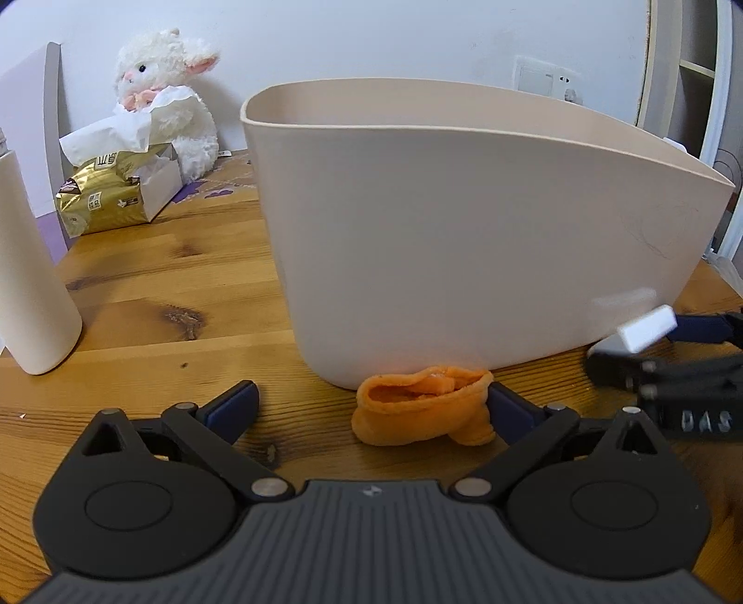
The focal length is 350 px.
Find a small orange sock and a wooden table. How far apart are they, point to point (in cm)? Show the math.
Small orange sock: pixel (420, 409), depth ~ 12.0 cm
Wooden table: pixel (153, 288), depth ~ 21.6 cm
Offset across the image ~ 18.2 cm
Depth offset = 21.6 - 12.0 = 9.6 cm
Straight-line distance = sqrt(offset across the image**2 + depth offset**2) = sqrt(18.2**2 + 9.6**2) = 20.6 cm
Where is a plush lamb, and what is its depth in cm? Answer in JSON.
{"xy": [197, 138], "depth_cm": 37.3}
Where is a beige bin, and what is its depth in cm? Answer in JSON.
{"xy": [464, 242], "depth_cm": 9.5}
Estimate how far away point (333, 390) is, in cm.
15.8
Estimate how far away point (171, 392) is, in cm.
15.2
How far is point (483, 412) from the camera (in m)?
0.127
